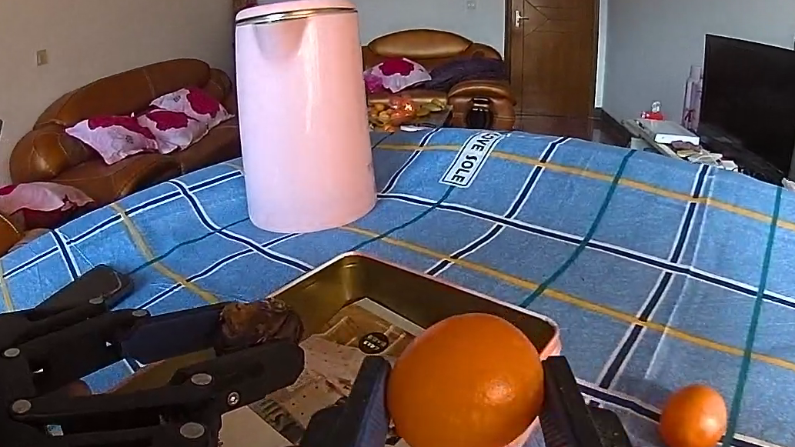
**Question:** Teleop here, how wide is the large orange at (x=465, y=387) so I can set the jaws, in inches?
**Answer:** Somewhere near 1.5 inches.

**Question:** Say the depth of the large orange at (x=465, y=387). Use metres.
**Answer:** That's 0.099 metres.

